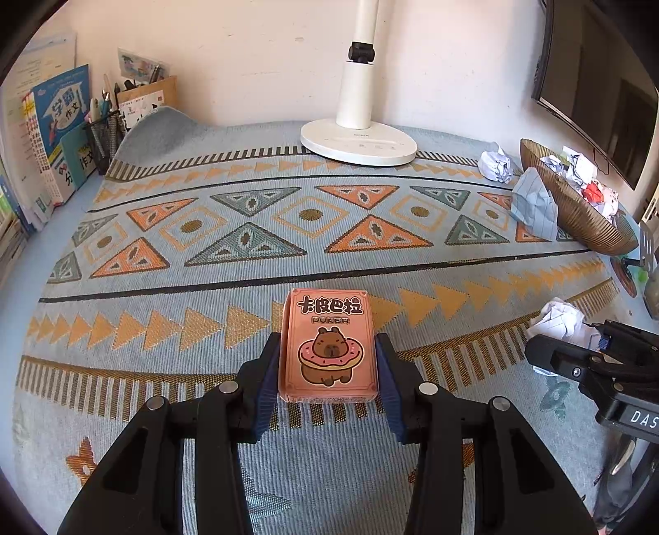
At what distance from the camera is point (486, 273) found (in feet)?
0.569

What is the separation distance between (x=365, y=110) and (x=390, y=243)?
231 millimetres

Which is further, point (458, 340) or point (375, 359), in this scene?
point (458, 340)

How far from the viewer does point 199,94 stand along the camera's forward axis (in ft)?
0.939

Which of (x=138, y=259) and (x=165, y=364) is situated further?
(x=138, y=259)

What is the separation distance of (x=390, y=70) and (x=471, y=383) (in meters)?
0.437

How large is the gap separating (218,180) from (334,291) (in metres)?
0.189

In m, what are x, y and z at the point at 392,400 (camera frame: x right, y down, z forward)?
(0.024, 0.046, 0.081)

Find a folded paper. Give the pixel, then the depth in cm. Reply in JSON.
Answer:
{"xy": [536, 206], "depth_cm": 19.2}

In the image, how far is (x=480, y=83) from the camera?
30.9cm

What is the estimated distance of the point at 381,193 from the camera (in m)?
0.231

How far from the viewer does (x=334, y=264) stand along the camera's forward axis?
16.8cm

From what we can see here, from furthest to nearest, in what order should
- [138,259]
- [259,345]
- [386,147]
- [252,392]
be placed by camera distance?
[386,147], [138,259], [259,345], [252,392]

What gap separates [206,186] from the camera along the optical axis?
22.5 cm

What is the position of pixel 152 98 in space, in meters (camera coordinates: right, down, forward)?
(-0.232, -0.234, 0.214)

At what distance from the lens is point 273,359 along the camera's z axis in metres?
0.098

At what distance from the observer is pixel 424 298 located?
15.4 centimetres

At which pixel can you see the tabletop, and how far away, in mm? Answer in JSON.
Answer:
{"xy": [206, 296], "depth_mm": 144}

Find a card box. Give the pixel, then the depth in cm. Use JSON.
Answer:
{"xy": [328, 346], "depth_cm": 10.9}

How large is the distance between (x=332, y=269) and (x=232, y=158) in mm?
206
